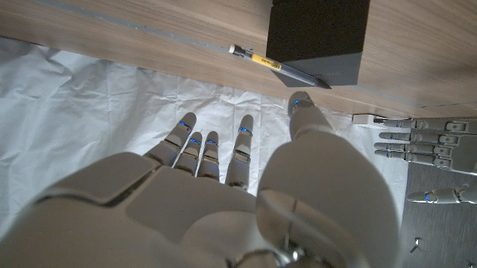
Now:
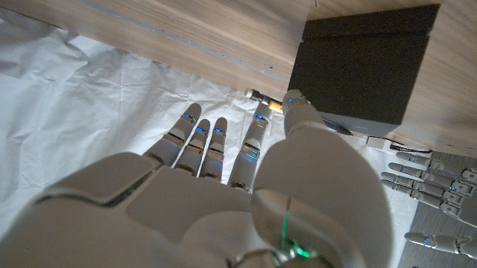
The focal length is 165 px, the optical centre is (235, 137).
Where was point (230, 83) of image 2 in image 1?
[216, 79]
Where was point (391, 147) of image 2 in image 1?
[375, 120]
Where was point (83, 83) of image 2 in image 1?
[69, 98]
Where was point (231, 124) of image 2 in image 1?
[222, 120]
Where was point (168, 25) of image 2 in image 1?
[150, 19]
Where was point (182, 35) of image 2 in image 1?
[164, 28]
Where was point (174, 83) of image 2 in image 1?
[161, 86]
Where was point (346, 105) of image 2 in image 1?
[317, 48]
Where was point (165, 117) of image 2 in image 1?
[156, 121]
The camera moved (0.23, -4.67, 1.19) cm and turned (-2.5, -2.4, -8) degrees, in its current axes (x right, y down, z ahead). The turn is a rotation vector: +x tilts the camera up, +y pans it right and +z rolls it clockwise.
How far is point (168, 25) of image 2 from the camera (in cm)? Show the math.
Match in image 1: (150, 19)
Lens distortion: small, but non-square pixels can throw off triangulation
Depth: about 25.2 cm
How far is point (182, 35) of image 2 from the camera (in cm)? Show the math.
Match in image 1: (164, 28)
Lens distortion: small, but non-square pixels can throw off triangulation
Depth: about 27.0 cm
